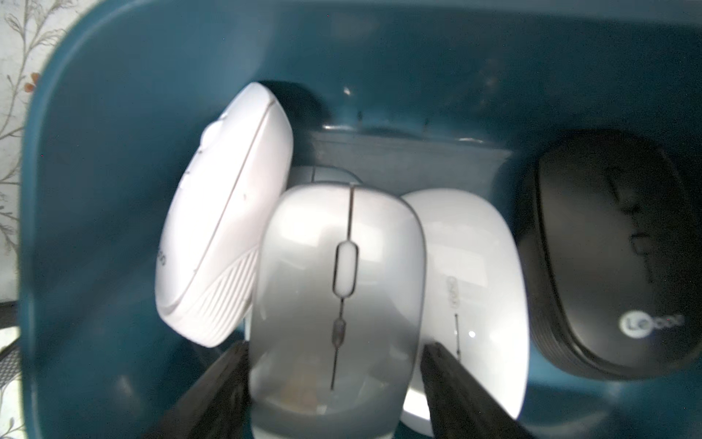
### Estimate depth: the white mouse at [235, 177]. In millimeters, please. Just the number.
82

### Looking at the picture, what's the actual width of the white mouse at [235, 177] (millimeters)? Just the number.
31

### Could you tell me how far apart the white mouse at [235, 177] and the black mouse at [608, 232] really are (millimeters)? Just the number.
146

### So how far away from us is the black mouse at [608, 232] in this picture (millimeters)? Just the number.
100

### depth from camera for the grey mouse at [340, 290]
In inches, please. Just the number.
3.4

